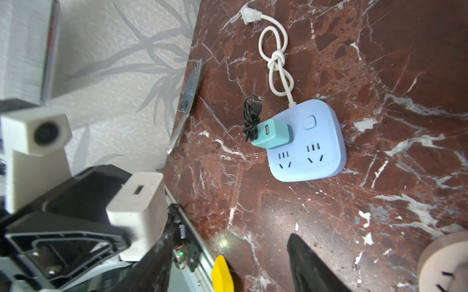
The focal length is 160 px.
Measured left/right from the fingertips, the teal cube plug sits 5.5 cm right.
On the wrist cam picture, the teal cube plug is away from where the fingers aim, vertically, by 1.5 cm up.
The remaining forward travel before the fingers are even with the teal cube plug is 13.0 cm.
